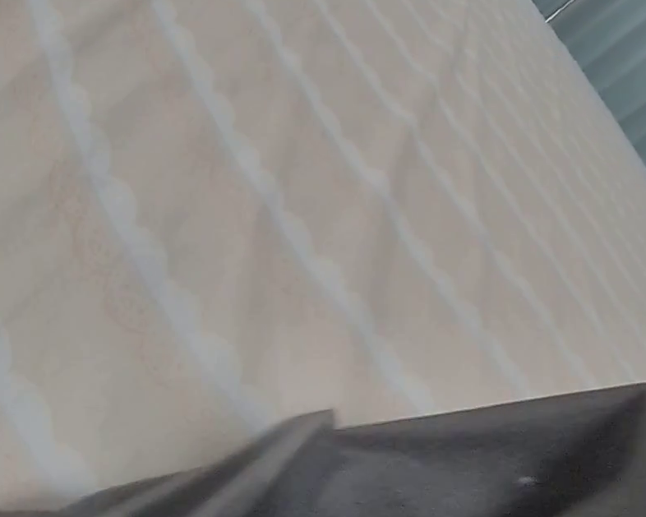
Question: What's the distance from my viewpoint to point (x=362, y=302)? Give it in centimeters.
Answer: Close to 24.4 cm.

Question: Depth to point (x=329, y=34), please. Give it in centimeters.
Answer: Its depth is about 33.4 cm.

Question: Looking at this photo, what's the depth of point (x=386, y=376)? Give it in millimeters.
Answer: Depth: 230 mm.

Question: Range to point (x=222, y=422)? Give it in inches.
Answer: Its depth is about 7.2 in.

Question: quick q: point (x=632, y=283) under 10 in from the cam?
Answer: no

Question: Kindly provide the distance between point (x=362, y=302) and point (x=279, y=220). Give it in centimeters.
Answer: approx 6.4 cm

